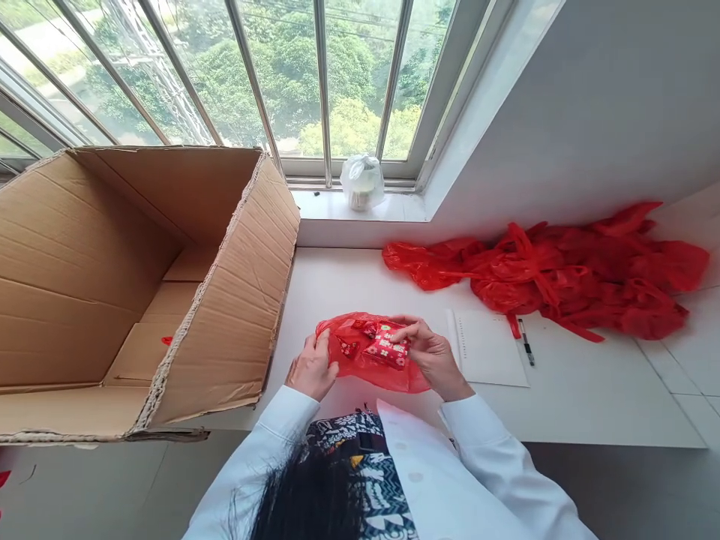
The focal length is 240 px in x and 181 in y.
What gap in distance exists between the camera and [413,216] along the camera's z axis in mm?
659

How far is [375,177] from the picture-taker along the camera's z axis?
1.733ft

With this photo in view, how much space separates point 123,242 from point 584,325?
1.177m

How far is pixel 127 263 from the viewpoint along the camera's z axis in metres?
0.511

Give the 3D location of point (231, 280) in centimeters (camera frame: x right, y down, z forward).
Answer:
(-16.2, 1.7, 28.7)

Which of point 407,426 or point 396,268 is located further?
point 396,268

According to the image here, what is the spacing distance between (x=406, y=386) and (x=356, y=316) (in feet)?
0.661

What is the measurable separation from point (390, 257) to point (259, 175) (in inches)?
16.47

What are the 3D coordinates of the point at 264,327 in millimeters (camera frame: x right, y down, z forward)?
(-149, 119, 359)

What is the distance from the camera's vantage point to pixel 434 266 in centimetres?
73.3

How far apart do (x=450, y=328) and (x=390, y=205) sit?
0.474m

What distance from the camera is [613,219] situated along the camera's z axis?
625mm

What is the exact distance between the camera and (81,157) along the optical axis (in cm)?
39.5

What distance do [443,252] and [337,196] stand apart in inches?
15.52

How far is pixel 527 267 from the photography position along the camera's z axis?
0.612 meters

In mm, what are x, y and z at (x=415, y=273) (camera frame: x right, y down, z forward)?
(153, 13, 683)

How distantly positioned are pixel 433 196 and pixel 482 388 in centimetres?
62.1

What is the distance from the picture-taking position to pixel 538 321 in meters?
0.695

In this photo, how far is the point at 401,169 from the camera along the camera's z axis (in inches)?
27.96
